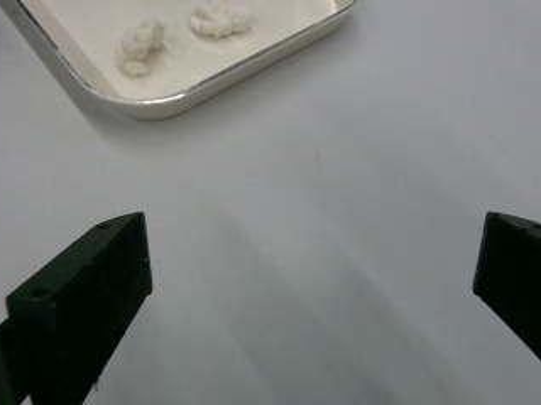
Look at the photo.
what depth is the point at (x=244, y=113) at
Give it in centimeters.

16.5

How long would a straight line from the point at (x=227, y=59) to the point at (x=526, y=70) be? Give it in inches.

6.4

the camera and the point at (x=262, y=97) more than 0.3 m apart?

no

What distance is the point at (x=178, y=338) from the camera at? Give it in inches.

4.7

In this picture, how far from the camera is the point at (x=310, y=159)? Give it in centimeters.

15.7

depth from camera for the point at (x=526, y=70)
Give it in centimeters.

19.7

